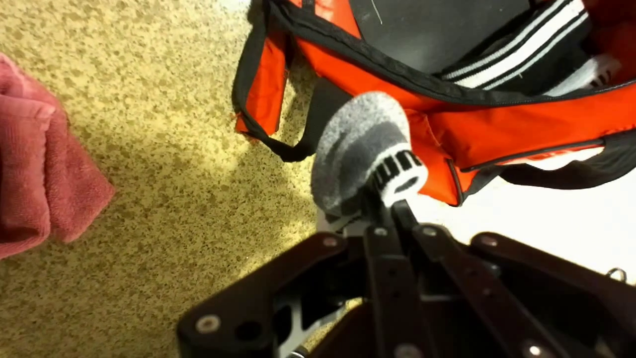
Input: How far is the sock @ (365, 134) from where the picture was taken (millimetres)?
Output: It's 156 mm away.
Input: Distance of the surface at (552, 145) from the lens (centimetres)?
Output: The surface at (552, 145) sits about 28.0 cm away.
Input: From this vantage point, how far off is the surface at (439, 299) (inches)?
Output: Somewhere near 3.9 in.
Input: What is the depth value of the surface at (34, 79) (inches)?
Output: 11.9 in, roughly.
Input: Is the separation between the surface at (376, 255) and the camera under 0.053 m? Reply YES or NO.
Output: NO
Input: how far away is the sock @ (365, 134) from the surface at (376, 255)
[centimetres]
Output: The distance is about 6.4 cm.
